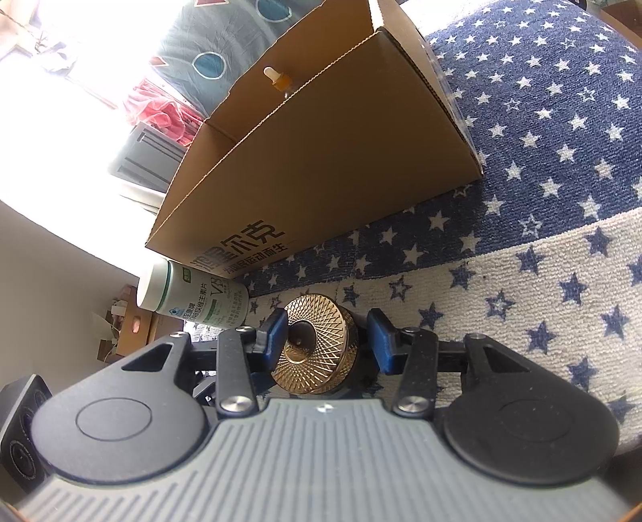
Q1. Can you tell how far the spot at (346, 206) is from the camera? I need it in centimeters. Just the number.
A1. 22.4

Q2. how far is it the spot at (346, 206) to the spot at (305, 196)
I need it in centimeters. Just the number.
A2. 3.2

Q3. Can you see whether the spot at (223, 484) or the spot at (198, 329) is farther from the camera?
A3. spot at (198, 329)

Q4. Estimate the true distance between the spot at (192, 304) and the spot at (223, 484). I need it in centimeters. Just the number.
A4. 27.1

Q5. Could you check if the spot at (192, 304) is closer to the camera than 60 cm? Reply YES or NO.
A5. YES

